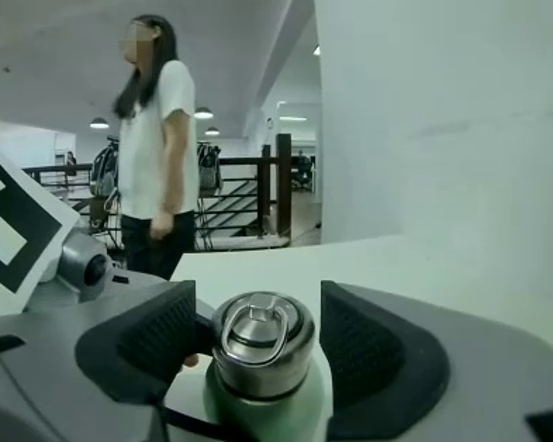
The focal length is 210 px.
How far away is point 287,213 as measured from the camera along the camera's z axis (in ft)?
8.154

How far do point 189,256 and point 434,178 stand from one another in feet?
2.042

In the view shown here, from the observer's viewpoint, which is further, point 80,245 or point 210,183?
point 210,183

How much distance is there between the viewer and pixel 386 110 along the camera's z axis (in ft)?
1.948

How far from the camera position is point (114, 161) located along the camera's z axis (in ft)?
4.382

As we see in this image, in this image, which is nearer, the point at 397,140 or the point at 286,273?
the point at 286,273

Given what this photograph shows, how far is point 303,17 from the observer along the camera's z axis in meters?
1.229

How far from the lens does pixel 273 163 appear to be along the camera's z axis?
2.288 metres

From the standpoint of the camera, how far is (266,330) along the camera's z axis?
0.094 m

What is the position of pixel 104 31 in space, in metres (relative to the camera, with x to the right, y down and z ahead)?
(-3.012, -3.217, 2.100)

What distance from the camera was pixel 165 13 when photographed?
214.2cm

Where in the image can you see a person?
[155,144]

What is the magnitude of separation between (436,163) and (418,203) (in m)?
0.120

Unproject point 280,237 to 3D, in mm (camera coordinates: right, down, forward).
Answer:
(52, 195, 2577)

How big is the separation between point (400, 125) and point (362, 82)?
0.272 metres

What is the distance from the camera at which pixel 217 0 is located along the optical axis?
6.930 ft

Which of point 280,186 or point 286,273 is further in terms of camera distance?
point 280,186

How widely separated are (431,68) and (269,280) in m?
0.629
